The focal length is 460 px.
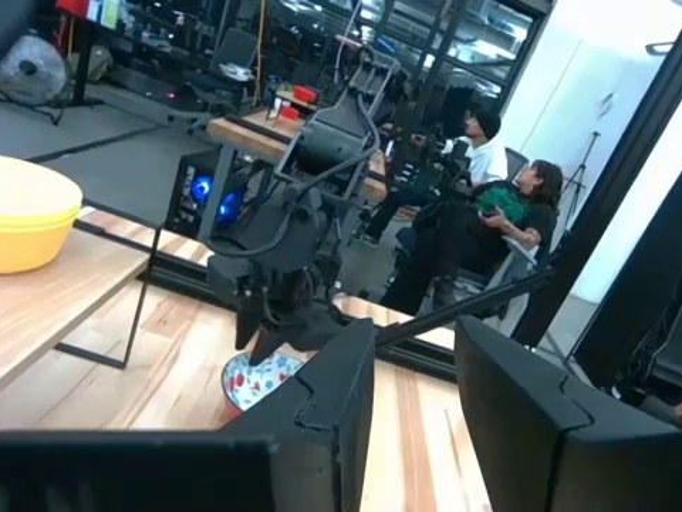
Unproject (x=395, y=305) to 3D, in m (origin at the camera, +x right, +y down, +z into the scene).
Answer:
(0.299, 0.263, 2.456)

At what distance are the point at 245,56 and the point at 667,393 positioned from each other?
4.465 meters

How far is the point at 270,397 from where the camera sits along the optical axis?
0.068m

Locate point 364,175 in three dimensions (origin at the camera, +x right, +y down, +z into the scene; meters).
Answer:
(0.026, -0.084, 0.485)

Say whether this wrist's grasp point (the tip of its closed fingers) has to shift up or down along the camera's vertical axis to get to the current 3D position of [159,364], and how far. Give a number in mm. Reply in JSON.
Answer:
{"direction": "down", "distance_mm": 109}

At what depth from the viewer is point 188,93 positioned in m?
4.661

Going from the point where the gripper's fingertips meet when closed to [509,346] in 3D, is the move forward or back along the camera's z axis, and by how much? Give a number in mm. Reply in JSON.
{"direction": "back", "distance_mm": 22}

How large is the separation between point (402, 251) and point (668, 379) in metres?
1.761

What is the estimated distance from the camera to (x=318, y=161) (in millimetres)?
471

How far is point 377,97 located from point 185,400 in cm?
41.3

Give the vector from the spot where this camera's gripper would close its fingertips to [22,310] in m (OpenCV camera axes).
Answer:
(-0.249, 0.020, 0.241)

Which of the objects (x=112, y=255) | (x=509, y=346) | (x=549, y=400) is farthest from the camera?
(x=112, y=255)

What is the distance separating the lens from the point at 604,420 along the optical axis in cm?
5.8

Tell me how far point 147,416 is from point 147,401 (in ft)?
0.064

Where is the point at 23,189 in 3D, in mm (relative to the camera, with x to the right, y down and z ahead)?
(-253, -53, 387)

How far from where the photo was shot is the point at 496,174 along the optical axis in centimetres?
271.8

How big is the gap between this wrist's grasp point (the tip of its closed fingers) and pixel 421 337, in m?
0.720

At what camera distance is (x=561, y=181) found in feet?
8.383

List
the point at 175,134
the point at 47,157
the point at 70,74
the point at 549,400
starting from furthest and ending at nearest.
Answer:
the point at 175,134 > the point at 70,74 > the point at 47,157 > the point at 549,400

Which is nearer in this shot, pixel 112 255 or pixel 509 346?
pixel 509 346

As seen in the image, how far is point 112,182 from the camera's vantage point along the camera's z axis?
3.059 metres

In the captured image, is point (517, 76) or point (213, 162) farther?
point (517, 76)

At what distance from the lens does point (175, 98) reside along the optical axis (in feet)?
15.397

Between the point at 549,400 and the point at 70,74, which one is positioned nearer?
the point at 549,400

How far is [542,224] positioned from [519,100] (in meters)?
2.391

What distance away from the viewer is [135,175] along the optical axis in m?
3.289

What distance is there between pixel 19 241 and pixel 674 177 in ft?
12.896
